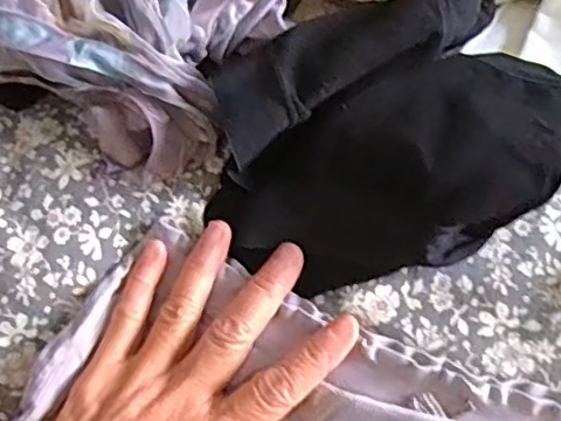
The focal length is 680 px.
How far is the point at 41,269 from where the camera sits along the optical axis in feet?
1.05

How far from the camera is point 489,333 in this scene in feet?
0.98

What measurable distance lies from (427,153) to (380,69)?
0.05 metres

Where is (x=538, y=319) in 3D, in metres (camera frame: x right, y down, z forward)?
(0.114, 0.048, 0.297)

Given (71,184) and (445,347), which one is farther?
(71,184)

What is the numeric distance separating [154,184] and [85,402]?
0.10 m

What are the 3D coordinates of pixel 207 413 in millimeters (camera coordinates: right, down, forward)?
(-31, 87, 295)

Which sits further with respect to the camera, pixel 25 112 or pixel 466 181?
pixel 25 112

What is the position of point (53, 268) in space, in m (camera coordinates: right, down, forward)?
(-0.105, 0.027, 0.319)

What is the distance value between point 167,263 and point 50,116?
0.10 meters

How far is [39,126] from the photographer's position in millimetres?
352

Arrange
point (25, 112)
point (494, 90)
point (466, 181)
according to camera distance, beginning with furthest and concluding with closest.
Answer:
point (25, 112) > point (494, 90) > point (466, 181)

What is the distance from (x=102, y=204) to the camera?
1.081 ft

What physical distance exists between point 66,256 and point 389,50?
17.8 centimetres

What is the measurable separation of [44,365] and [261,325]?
96mm

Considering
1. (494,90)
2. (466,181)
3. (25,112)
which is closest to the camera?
(466,181)

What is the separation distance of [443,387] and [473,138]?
106mm

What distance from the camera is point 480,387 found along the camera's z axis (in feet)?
0.92

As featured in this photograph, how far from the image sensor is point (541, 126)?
288mm

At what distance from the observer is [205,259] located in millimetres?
316

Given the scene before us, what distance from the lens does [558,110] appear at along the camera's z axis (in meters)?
0.30

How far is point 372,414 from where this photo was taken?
0.28 metres

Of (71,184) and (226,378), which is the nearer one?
(226,378)
